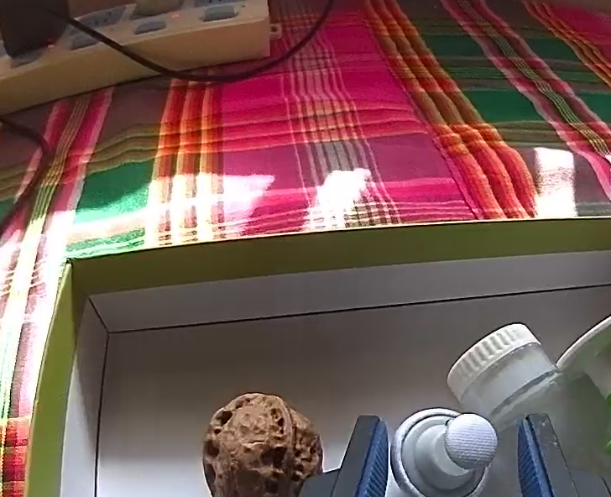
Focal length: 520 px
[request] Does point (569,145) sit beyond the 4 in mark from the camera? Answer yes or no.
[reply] Yes.
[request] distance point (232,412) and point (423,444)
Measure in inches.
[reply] Around 1.8 in.
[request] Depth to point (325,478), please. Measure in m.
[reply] Somewhere near 0.094 m.
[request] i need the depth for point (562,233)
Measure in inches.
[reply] Point (562,233) sits about 5.6 in away.
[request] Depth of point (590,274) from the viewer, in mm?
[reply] 158 mm from the camera.
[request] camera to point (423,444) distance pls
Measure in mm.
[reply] About 110 mm from the camera.
